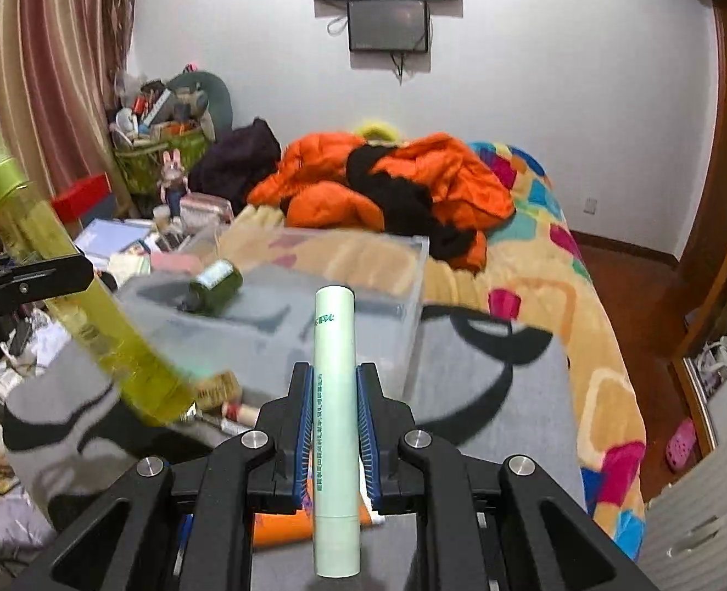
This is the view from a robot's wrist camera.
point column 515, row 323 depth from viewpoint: 0.323 metres
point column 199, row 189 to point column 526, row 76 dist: 1.627 metres
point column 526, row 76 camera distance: 1.318 metres
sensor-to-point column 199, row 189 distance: 1.019 metres
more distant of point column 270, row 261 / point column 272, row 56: Point column 272, row 56
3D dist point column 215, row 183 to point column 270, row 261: 0.809 metres
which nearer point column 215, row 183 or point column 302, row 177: Point column 302, row 177
